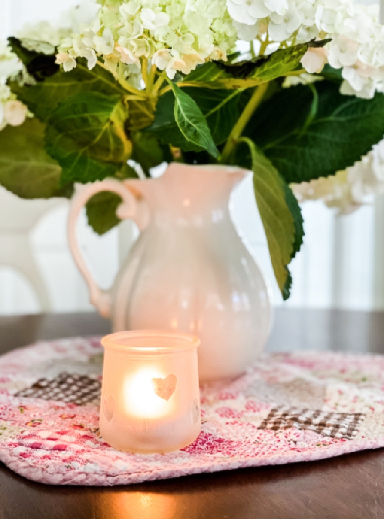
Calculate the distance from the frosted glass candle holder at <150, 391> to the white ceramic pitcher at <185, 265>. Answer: 15.1 cm
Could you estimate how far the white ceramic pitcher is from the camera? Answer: 69.2 cm
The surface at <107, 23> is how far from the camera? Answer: 58.7 cm
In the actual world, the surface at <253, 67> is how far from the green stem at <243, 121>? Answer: 10.5 cm
